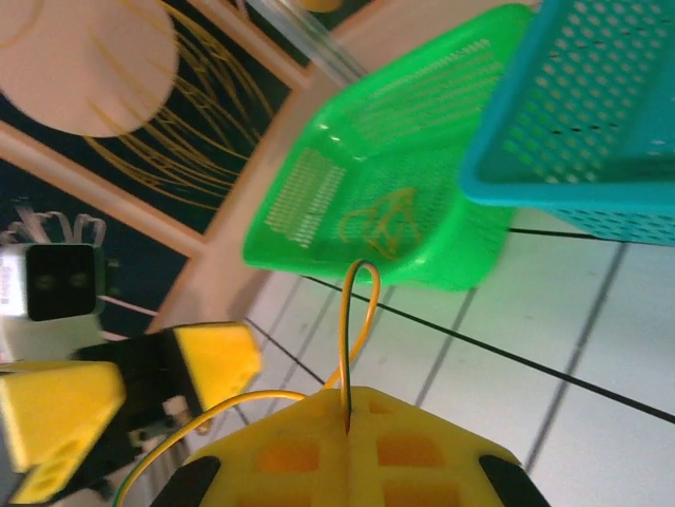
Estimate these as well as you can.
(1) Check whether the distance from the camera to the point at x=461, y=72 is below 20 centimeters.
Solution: No
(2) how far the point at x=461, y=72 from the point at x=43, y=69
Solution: Roughly 56.5 centimeters
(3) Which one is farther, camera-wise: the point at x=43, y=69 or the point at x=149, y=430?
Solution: The point at x=43, y=69
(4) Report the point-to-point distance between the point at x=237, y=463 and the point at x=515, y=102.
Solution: Roughly 28.0 centimeters
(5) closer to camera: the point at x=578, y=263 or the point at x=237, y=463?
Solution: The point at x=237, y=463
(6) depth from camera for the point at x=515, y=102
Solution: Roughly 27.1 centimeters
